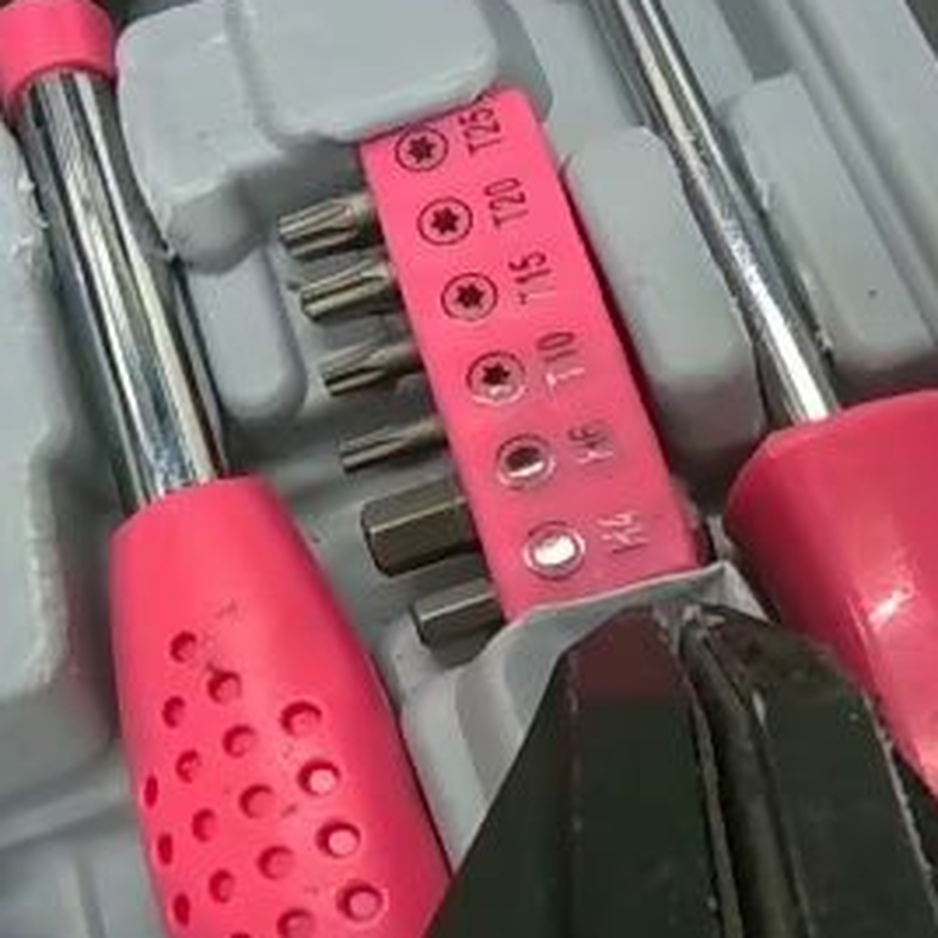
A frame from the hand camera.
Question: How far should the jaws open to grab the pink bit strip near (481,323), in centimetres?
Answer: 1.5 cm

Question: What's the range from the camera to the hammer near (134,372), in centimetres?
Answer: 11.4 cm

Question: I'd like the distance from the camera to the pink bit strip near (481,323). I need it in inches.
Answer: 4.4 in

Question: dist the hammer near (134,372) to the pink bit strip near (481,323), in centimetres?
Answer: 2.9 cm

